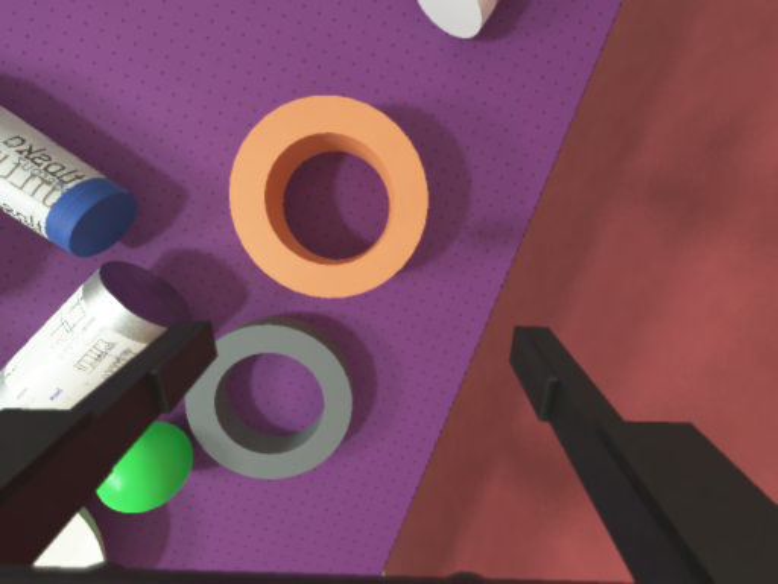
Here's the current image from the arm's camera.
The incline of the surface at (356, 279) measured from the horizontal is 0 deg.
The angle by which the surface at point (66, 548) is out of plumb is 90 deg.
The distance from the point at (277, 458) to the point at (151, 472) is 8 centimeters.
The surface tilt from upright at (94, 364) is 64 deg.
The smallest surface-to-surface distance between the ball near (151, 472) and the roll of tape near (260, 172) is 14 centimeters.
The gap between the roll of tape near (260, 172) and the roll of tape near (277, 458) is 3 centimeters.
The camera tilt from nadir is 10 deg.
